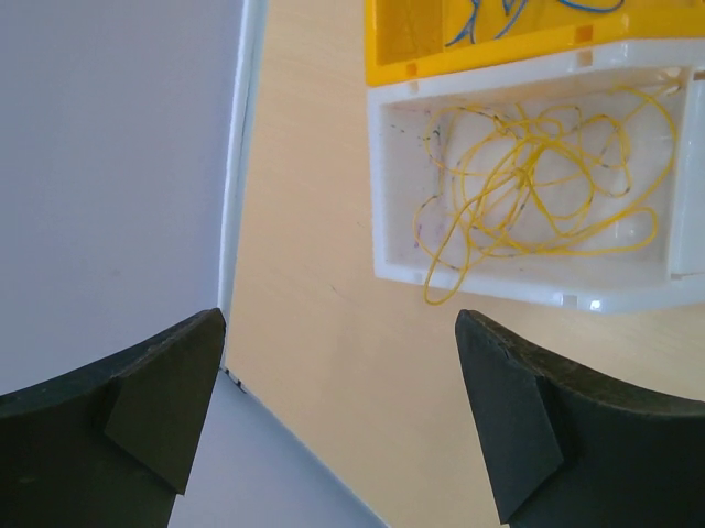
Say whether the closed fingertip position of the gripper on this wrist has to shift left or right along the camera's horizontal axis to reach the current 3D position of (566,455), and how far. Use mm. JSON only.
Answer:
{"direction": "right", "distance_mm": 42}

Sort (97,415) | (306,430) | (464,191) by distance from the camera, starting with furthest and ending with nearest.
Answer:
(306,430) > (464,191) > (97,415)

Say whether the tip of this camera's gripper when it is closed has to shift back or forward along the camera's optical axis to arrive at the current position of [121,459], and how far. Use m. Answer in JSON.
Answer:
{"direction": "back", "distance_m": 0.064}

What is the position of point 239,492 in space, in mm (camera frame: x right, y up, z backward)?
(-134, -256, -493)

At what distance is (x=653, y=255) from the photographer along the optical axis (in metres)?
0.238

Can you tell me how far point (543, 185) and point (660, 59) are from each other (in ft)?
0.340

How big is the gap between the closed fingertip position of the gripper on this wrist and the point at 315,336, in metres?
0.320

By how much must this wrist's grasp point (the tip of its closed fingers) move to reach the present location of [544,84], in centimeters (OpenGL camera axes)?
(9.7, 10.6, -5.7)

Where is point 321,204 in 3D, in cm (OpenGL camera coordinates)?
(-3.3, 6.3, -41.4)

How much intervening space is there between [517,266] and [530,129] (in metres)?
0.093

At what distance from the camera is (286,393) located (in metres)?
0.520

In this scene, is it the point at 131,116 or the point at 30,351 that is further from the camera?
the point at 30,351

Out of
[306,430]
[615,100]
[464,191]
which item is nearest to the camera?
[615,100]

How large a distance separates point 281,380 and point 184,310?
0.514 feet

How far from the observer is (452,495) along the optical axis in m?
0.388

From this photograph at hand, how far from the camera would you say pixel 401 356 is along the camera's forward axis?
39.0cm

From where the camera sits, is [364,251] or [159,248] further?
[159,248]

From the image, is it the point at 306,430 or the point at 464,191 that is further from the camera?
the point at 306,430

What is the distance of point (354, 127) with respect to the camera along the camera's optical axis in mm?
370

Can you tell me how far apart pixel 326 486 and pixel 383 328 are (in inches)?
9.64

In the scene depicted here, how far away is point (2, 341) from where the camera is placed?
0.403 metres

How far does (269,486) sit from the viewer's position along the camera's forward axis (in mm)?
506

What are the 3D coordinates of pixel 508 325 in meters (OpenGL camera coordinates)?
(0.113, -0.041, -0.317)

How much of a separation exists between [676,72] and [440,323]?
0.225m

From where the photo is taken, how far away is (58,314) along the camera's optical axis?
43.2 cm

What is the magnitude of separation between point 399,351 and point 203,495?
0.959ft

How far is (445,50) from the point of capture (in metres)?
0.286
